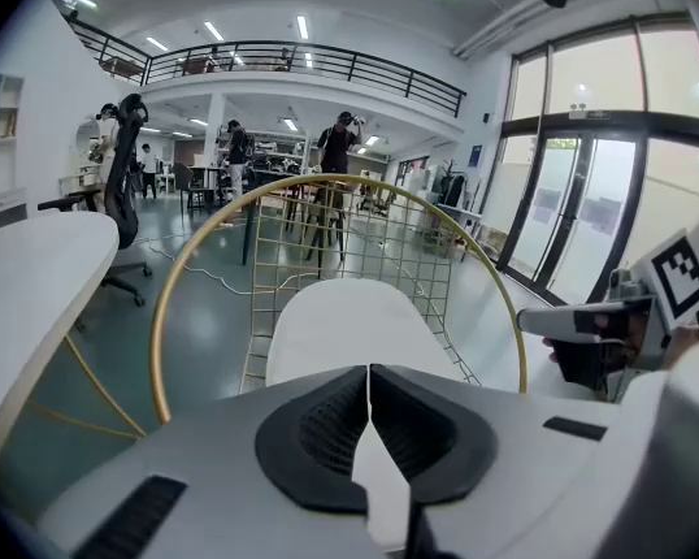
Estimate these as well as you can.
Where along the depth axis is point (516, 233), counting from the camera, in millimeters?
Approximately 2383 millimeters.
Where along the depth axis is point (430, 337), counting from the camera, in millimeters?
Approximately 335 millimeters.
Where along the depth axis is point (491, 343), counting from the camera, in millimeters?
Approximately 1090 millimeters.
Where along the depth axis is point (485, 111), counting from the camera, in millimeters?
Approximately 2486 millimeters.
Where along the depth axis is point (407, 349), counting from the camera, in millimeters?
Approximately 311 millimeters.
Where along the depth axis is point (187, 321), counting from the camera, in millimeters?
Approximately 833 millimeters.
